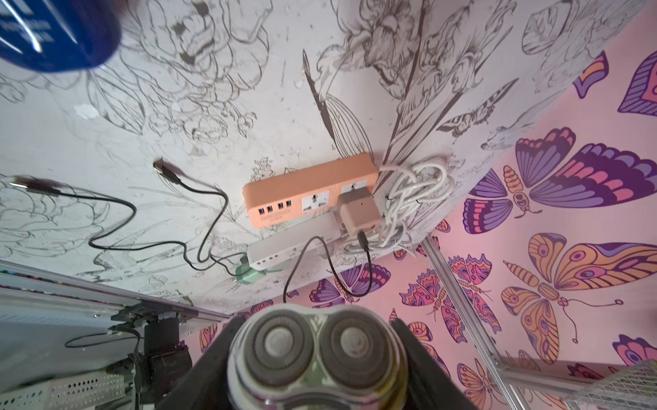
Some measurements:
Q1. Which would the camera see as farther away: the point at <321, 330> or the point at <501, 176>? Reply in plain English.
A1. Of the point at <321, 330> and the point at <501, 176>, the one sitting further away is the point at <501, 176>.

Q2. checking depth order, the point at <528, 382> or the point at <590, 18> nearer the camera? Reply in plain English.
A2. Of the point at <528, 382> and the point at <590, 18>, the camera is closer to the point at <590, 18>.

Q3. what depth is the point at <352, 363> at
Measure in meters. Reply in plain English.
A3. From where the picture was taken, the point at <352, 363> is about 0.064 m away.

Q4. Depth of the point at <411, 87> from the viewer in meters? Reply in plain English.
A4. The distance from the camera to the point at <411, 87> is 0.226 m.

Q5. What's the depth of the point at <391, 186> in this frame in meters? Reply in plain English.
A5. The camera is separated from the point at <391, 186> by 0.388 m.

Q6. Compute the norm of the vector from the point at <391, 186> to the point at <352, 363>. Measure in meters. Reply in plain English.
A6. A straight line from the point at <391, 186> to the point at <352, 363> would be 0.350 m long.

